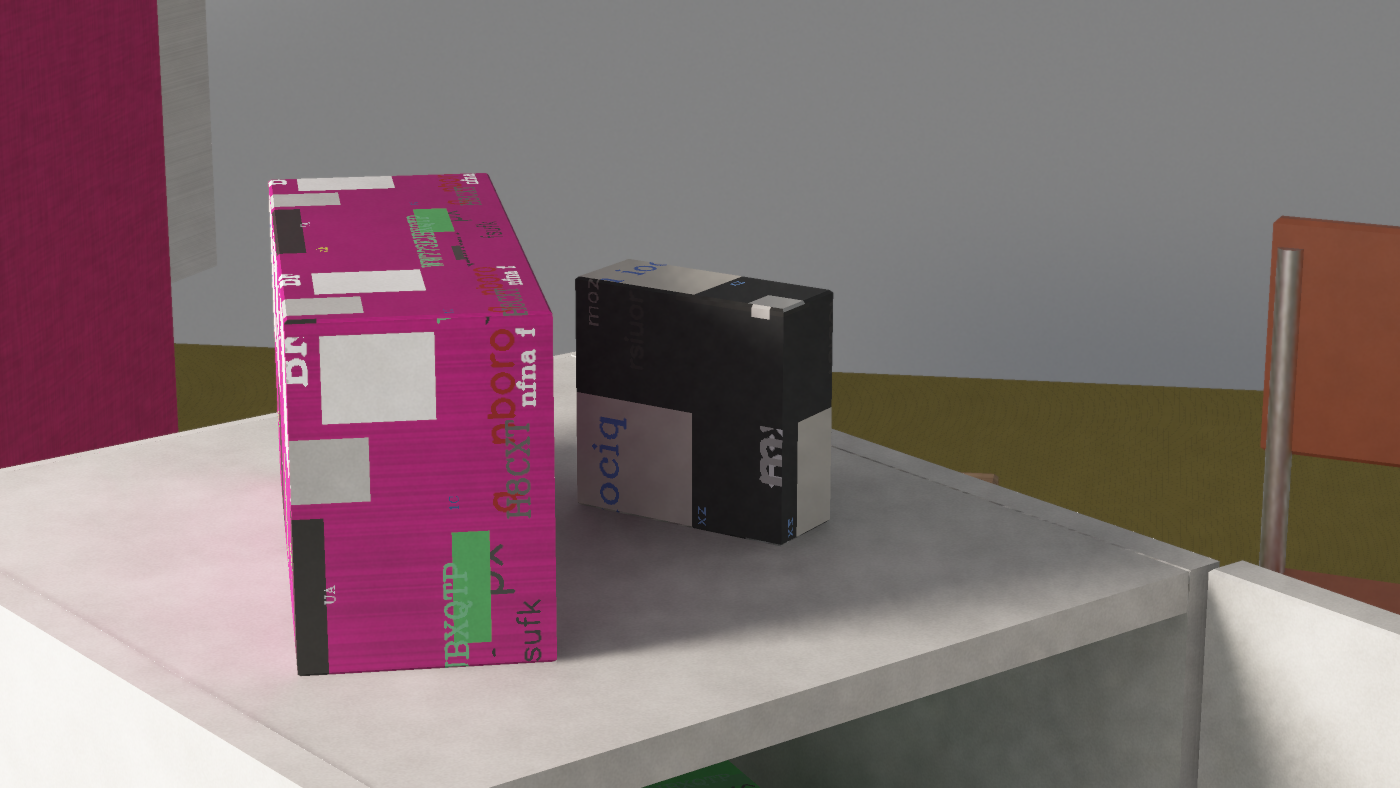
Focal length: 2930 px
extra depth of the point at (841, 424) over the point at (931, 708) (cm): 438.3
extra depth of the point at (1187, 505) over the point at (874, 514) (cm): 398.7
extra depth of the point at (184, 441) over the point at (12, 659) (cm): 14.8
camera-to-box at (704, 399) distance (cm): 85.0
